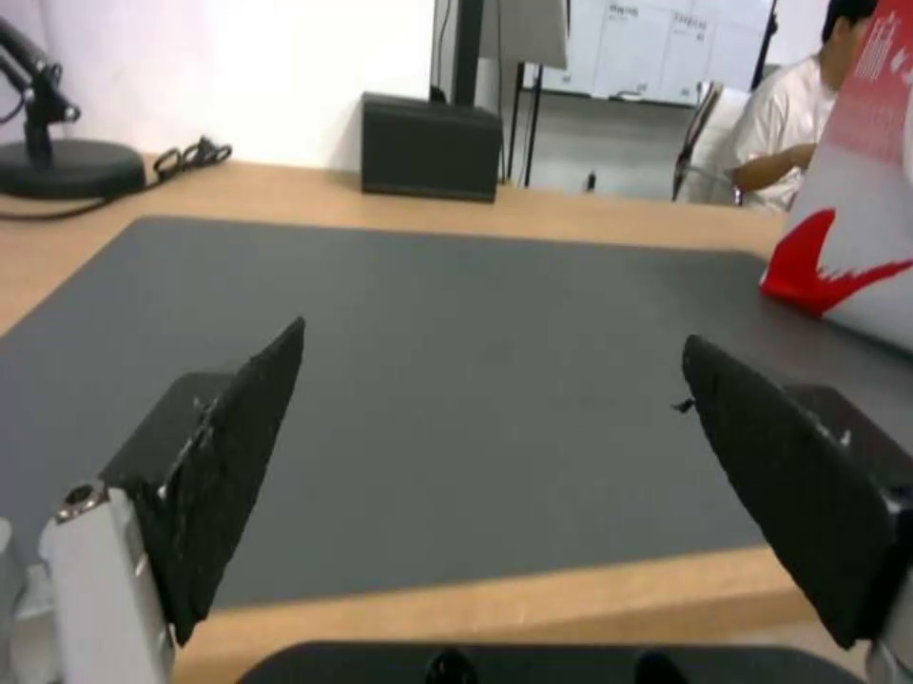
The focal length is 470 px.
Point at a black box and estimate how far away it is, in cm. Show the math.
Location: (423, 148)
Edge pixels: (363, 142), (499, 152)
Apparent size = √((499 − 363)² + (152 − 142)²) = 136 px
Actual size ≈ 19.6 cm
Distance from the camera = focal length × actual size ÷ apparent size = 470 × 19.6 ÷ 136 = 67.7 cm
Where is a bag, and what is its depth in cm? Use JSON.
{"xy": [842, 262], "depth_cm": 45.2}
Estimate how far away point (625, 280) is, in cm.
50.7
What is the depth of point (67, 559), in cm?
6.3
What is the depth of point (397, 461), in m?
0.261
